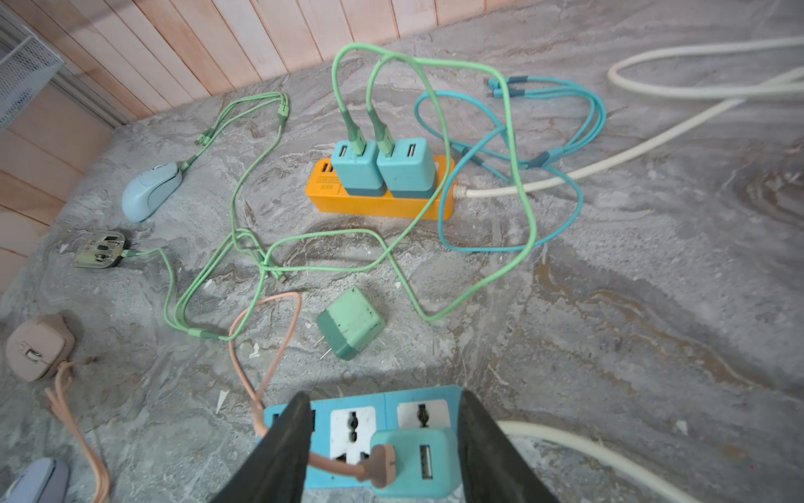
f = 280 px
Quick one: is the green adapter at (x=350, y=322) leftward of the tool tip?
yes
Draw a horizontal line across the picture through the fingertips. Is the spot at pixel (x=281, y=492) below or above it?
below
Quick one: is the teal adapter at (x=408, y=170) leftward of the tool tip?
no
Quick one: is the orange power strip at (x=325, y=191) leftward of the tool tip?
yes
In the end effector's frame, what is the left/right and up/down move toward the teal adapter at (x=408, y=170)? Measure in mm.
right 16 mm, then up 39 mm
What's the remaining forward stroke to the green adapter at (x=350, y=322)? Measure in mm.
120 mm
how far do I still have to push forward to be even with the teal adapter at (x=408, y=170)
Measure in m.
0.164 m
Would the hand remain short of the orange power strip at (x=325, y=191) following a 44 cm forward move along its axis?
no
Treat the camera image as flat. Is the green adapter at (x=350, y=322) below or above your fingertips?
above
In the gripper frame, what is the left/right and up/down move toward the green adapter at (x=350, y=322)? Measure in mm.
left 31 mm, then down 67 mm
